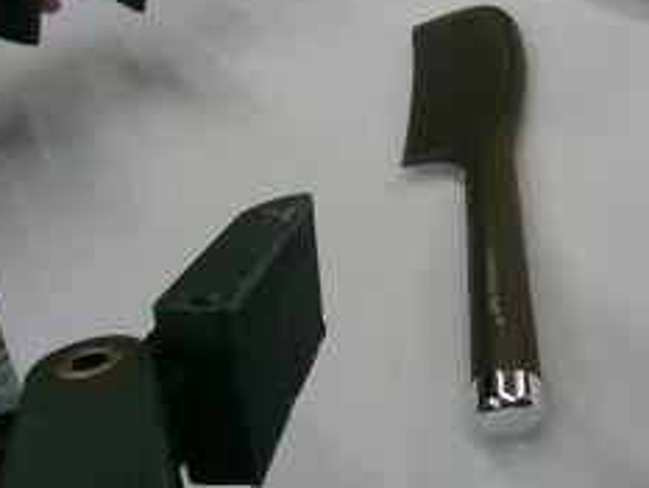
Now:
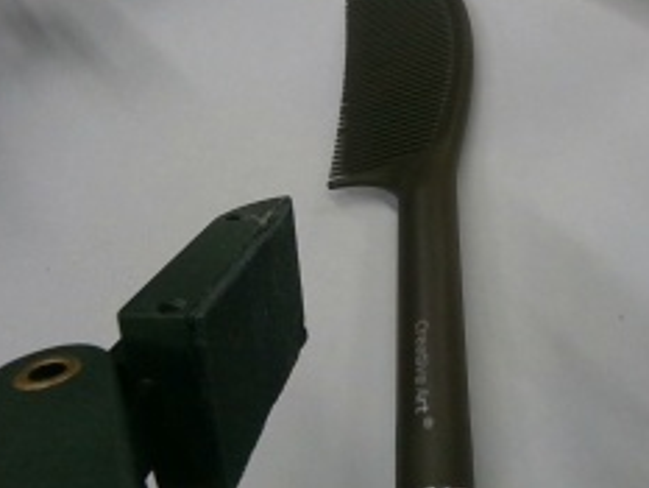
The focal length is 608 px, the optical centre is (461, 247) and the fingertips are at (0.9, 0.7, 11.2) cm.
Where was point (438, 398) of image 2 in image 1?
[507, 302]
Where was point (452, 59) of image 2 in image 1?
[507, 65]
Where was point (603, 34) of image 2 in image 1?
[637, 41]
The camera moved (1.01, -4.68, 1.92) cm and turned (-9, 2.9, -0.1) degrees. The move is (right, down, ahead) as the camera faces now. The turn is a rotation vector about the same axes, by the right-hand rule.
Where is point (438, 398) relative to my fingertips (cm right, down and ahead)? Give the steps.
In image 1: (507, 302)
Lens distortion: small
Corrected for the turn = (507, 302) rotated by (9, -2.9, 0.1) degrees = (476, 206)
Shift in y = 206 - 398 = -192 px
Pixels from centre = 206 - 247 = -41 px
Depth = (focal length * move down - pixels from centre * move ahead) / shift = (608 * (-4.68) - (-41) * 1.92) / (-192) = (-2845.44 - (-78.72)) / (-192) = -2766.72 / (-192) = 14.4 cm
Right of the camera = (x - centre x) * depth / focal length = (438 - 461) * 14.4 / 608 = -0.5 cm
Down from the camera = (y - centre y) * depth / focal length = (398 - 247) * 14.4 / 608 = 3.6 cm
Offset = (right, down, depth) - fingertips = (-0.5, 3.6, 14.4) - (0.9, 0.7, 11.2) = (-1.4, 2.9, 3.2) cm
Between the fingers? no
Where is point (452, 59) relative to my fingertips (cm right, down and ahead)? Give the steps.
In image 1: (507, 65)
Lens distortion: small
Corrected for the turn = (507, 65) rotated by (9, -2.9, 0.1) degrees = (478, -44)
Shift in y = -44 - 59 = -103 px
Pixels from centre = -44 - 247 = -291 px
Depth = (focal length * move down - pixels from centre * move ahead) / shift = (608 * (-4.68) - (-291) * 1.92) / (-103) = (-2845.44 - (-558.72)) / (-103) = -2286.72 / (-103) = 22.2 cm
Right of the camera = (x - centre x) * depth / focal length = (452 - 461) * 22.2 / 608 = -0.3 cm
Down from the camera = (y - centre y) * depth / focal length = (59 - 247) * 22.2 / 608 = -6.9 cm
Offset = (right, down, depth) - fingertips = (-0.3, -6.9, 22.2) - (0.9, 0.7, 11.2) = (-1.2, -7.6, 11.0) cm
Between the fingers? no
